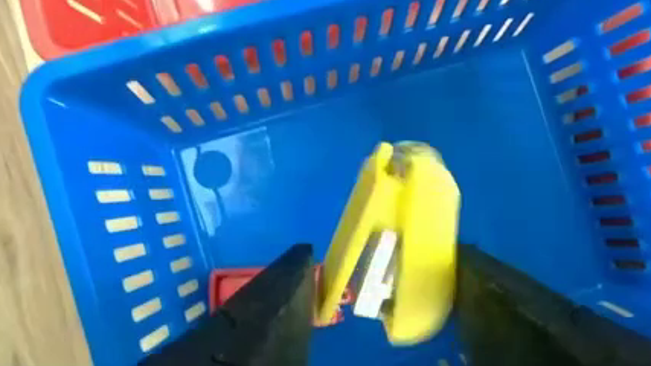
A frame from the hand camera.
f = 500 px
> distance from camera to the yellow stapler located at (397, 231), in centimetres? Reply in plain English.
10.0 cm or so.
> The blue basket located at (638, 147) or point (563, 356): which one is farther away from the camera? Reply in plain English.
Looks like the blue basket located at (638, 147).
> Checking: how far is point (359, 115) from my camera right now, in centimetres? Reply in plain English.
The camera is 15.8 cm from point (359, 115).
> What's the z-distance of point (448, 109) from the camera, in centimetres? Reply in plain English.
15.9 cm from the camera.
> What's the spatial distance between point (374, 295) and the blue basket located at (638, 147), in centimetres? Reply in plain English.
I'd say 9.0 cm.
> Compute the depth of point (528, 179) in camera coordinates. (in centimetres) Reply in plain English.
That's 15.9 cm.
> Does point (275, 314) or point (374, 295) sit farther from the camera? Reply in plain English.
It would be point (374, 295).
